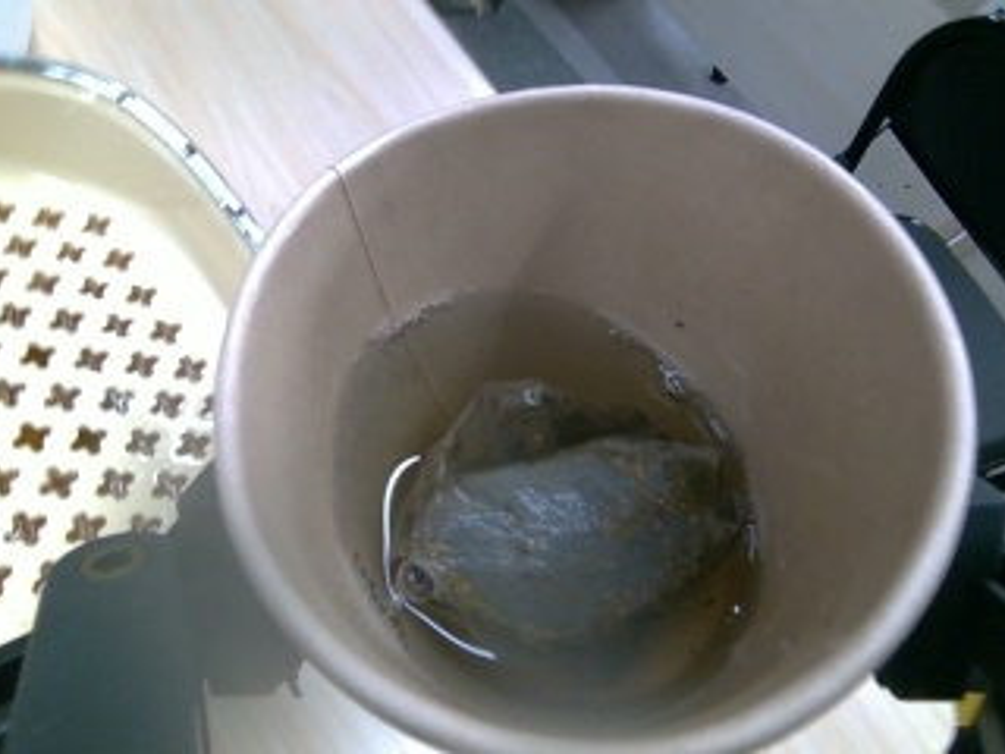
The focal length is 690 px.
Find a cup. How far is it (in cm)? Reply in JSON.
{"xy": [623, 202], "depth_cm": 9.7}
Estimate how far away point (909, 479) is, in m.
0.07
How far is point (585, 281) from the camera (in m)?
0.12
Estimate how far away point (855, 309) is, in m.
0.08
